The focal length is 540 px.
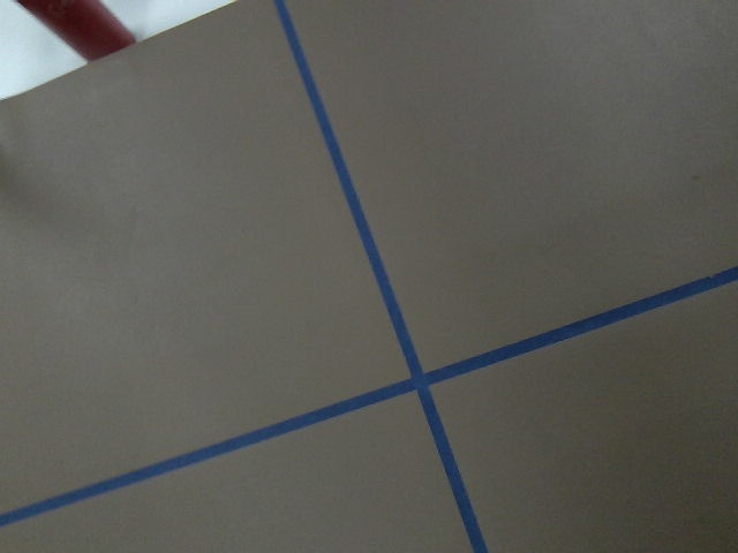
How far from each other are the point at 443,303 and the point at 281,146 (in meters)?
0.20

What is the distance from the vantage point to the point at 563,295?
1.357 feet

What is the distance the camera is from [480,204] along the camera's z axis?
437 mm

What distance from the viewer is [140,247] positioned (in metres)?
0.47

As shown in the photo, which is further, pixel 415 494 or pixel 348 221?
pixel 348 221

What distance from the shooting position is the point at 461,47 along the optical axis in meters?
0.47

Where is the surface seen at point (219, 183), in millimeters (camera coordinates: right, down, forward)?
(-131, -84, 471)

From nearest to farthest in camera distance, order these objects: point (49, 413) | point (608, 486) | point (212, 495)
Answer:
point (608, 486) → point (212, 495) → point (49, 413)

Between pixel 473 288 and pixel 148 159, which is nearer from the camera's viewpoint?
pixel 473 288

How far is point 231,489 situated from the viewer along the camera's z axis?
420mm

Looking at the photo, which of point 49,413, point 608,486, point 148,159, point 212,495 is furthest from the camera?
point 148,159

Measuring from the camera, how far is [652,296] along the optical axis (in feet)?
1.32

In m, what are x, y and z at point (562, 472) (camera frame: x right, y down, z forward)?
(0.140, 0.141, 0.391)

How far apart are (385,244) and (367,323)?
66mm

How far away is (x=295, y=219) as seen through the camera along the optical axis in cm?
45.5

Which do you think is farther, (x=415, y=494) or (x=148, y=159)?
(x=148, y=159)

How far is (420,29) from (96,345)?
39.2cm

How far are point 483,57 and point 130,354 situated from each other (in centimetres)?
39.2

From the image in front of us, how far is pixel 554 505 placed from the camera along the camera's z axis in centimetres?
38.8

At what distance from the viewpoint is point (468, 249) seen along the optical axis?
431 millimetres

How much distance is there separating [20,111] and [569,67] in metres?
0.50

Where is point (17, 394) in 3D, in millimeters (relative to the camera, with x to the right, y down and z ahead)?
(-299, 98, 454)

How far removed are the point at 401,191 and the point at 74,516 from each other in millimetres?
374
